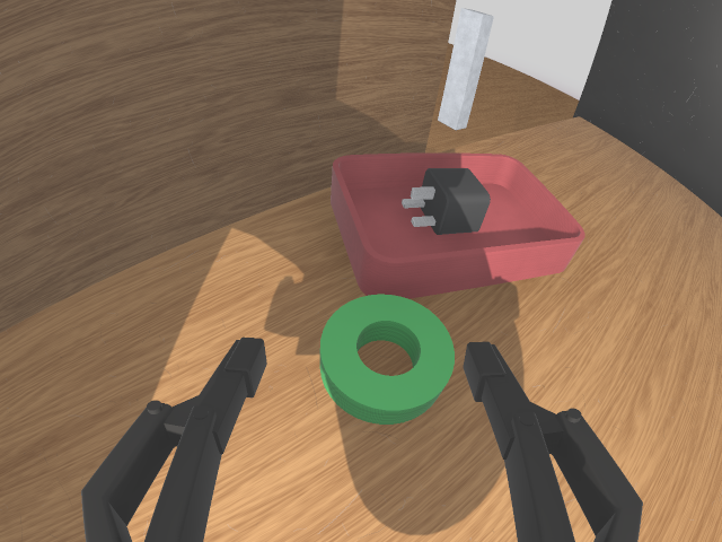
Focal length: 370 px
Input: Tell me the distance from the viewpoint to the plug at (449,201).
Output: 24.0 cm
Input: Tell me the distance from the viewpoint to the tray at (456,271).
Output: 21.8 cm
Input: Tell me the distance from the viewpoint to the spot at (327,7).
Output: 51.7 cm
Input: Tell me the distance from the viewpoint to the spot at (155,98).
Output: 44.9 cm
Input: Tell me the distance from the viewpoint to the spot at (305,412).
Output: 16.9 cm
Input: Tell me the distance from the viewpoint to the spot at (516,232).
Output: 28.0 cm
